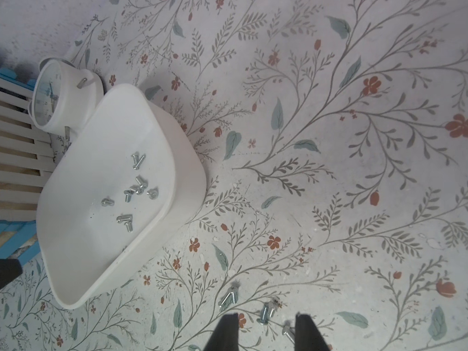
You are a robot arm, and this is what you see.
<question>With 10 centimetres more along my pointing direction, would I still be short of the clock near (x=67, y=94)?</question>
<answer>yes</answer>
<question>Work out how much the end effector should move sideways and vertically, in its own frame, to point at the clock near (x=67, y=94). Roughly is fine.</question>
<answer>Go 0.29 metres to the left and 0.06 metres up.</answer>
